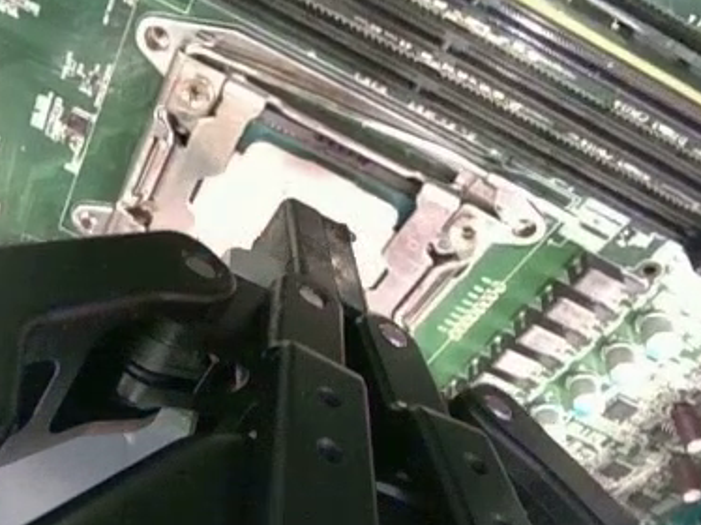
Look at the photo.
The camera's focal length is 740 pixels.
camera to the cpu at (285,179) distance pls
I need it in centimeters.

17.2 centimeters

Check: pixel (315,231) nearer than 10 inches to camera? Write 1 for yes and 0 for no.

1

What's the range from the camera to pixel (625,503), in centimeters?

24.2 centimeters

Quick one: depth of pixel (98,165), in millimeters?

182 millimeters

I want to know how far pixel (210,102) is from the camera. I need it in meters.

0.161 meters

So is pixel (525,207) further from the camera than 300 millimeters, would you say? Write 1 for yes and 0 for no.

0

